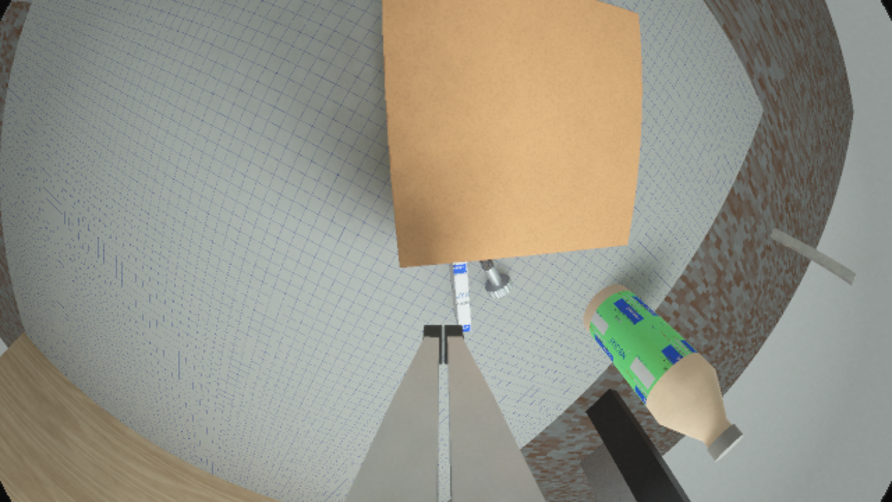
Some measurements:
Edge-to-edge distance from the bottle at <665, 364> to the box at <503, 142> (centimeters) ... 8.7
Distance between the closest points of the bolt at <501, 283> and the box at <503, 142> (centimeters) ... 0.7
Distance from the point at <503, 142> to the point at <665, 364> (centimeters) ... 21.4
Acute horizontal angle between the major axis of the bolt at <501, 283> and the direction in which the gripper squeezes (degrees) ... 61
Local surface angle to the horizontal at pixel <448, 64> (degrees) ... 0
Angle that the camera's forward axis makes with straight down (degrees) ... 25
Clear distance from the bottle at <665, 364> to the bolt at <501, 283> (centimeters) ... 10.7
